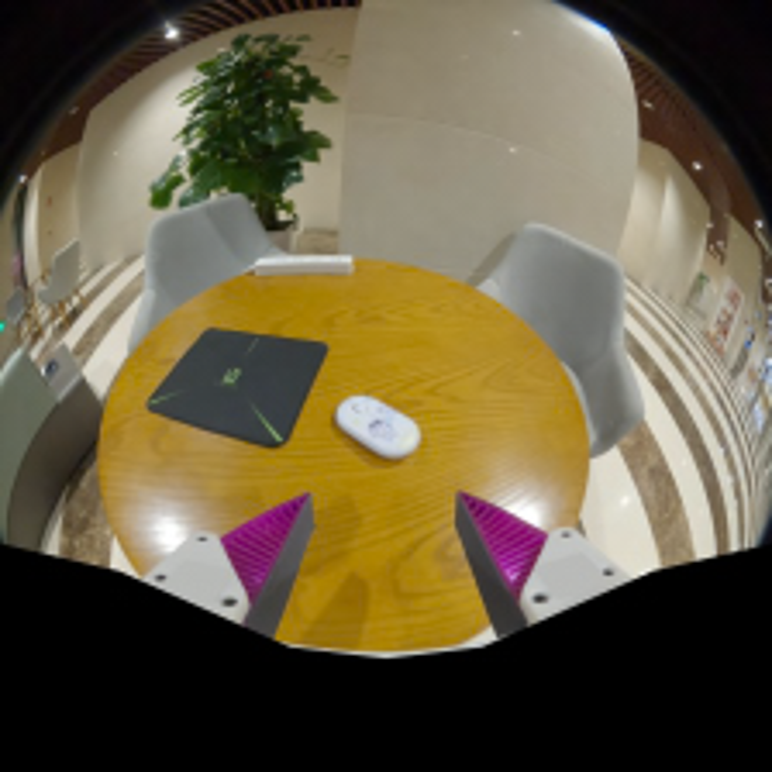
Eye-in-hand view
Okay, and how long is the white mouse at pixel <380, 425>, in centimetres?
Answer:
around 10.9 cm
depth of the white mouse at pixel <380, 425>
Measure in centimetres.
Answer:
around 34.3 cm
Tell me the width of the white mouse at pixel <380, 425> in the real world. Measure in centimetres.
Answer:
around 5.8 cm
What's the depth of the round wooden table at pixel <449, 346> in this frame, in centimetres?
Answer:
around 50.3 cm
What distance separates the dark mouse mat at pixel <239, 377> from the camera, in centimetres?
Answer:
around 40.6 cm
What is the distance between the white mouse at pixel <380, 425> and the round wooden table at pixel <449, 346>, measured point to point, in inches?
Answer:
around 8.9 in
